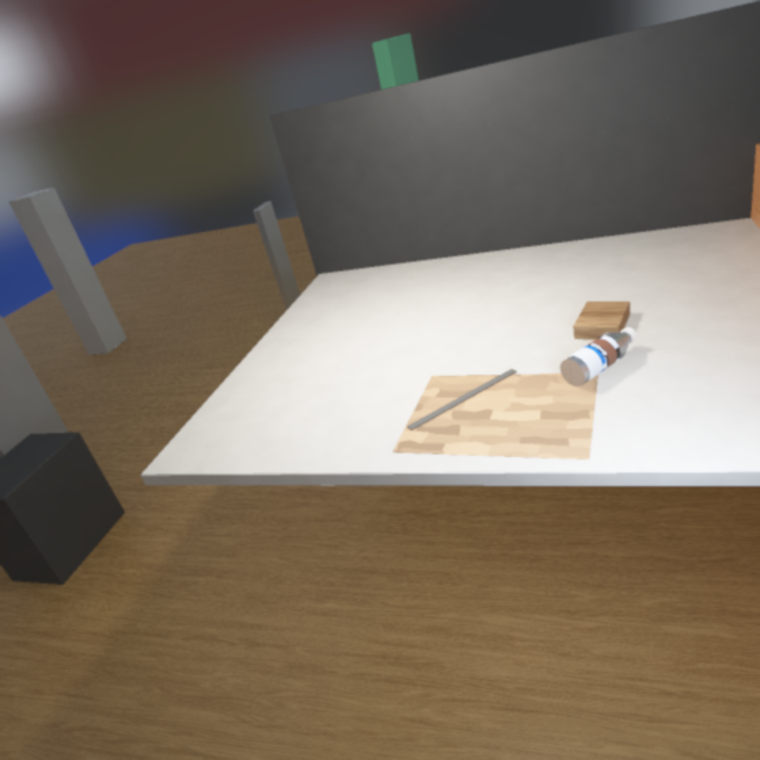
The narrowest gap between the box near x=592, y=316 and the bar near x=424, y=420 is 163 mm.
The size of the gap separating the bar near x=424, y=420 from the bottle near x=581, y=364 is 100 mm.
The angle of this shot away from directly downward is 61 deg.
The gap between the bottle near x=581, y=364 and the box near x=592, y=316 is 22 mm.
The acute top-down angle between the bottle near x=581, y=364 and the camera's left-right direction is 35 deg.
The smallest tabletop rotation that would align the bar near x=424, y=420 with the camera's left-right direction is 31 deg.
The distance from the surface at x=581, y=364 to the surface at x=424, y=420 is 302 mm.
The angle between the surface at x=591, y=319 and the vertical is 89 deg.
